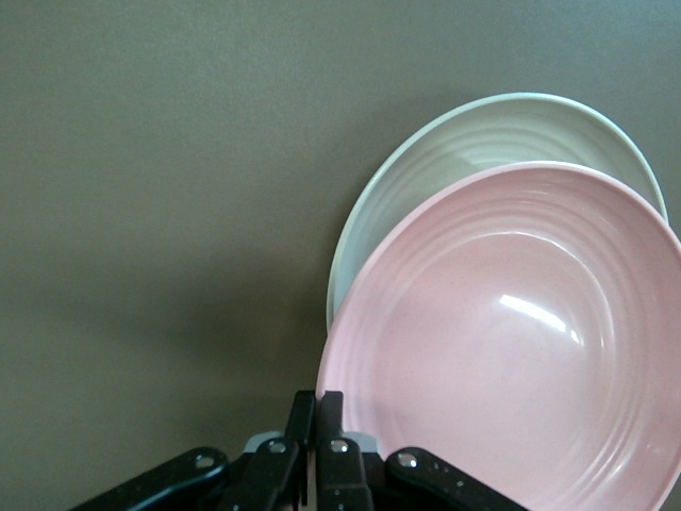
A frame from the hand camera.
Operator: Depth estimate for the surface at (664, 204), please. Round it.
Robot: 24 cm
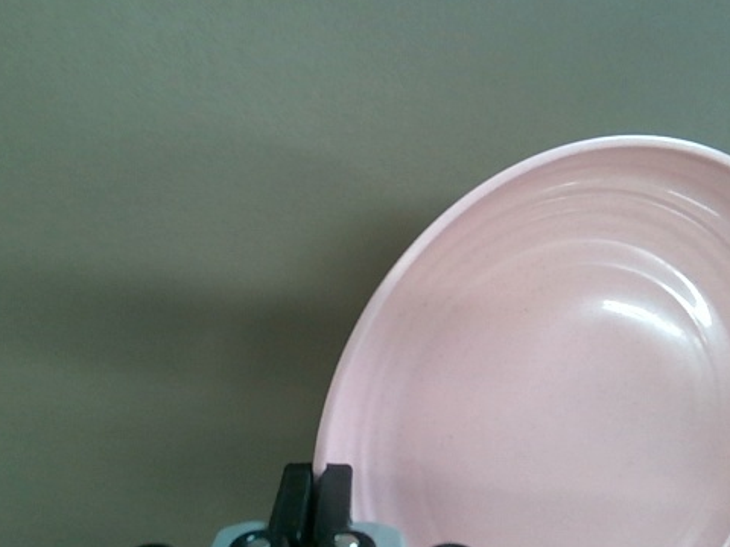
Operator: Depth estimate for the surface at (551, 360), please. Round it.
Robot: 18 cm
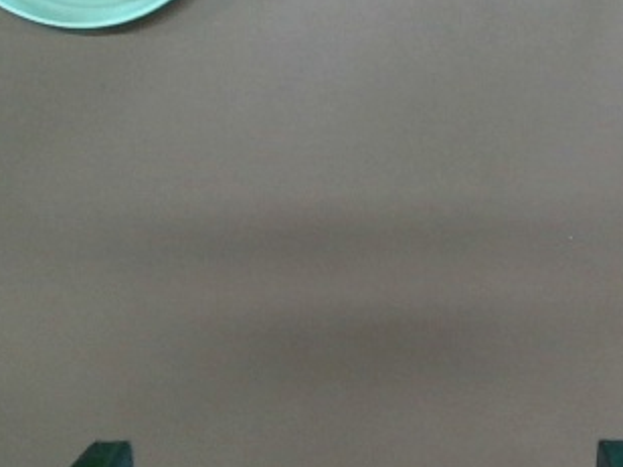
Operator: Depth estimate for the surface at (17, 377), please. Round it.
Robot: 59 cm
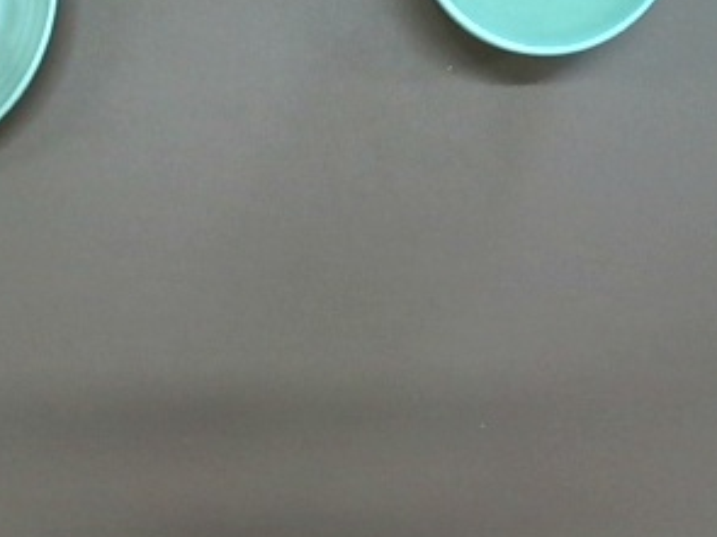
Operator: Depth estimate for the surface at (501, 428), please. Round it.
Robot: 54 cm
